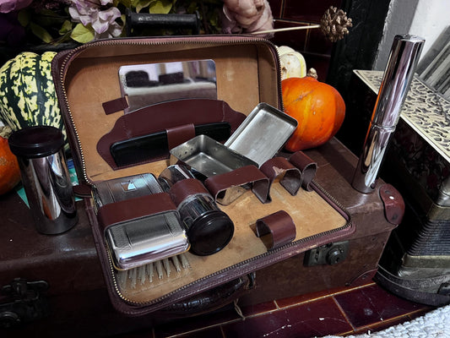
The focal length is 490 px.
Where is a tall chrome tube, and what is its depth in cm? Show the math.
Position in the image: (387, 109)
Edge pixels: (360, 190), (411, 36)
Span in the image = sqrt((411 - 360)**2 + (190 - 36)**2) = 162 px
True span ~ 17.3 cm
Depth = focal length * true span / span in the image = 490 * 17.3 / 162 = 52.3 cm
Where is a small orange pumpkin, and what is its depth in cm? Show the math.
Position in the image: (311, 111)
Edge pixels: (306, 76), (317, 145)
Span in the image = sqrt((317 - 306)**2 + (145 - 76)**2) = 70 px
True span ~ 8.8 cm
Depth = focal length * true span / span in the image = 490 * 8.8 / 70 = 61.6 cm
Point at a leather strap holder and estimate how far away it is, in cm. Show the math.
Position in the image: (133, 209)
Edge pixels: (97, 217), (171, 200)
Span in the image = sqrt((171 - 97)**2 + (217 - 200)**2) = 76 px
True span ~ 6.7 cm
Depth = focal length * true span / span in the image = 490 * 6.7 / 76 = 43.2 cm
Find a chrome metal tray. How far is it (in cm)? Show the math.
Position in the image: (262, 133)
Edge pixels: (235, 150), (289, 116)
Span in the image = sqrt((289 - 235)**2 + (150 - 116)**2) = 64 px
True span ~ 7.8 cm
Depth = focal length * true span / span in the image = 490 * 7.8 / 64 = 59.7 cm
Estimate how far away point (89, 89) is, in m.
0.527
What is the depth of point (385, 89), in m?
0.513
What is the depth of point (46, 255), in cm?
47.3
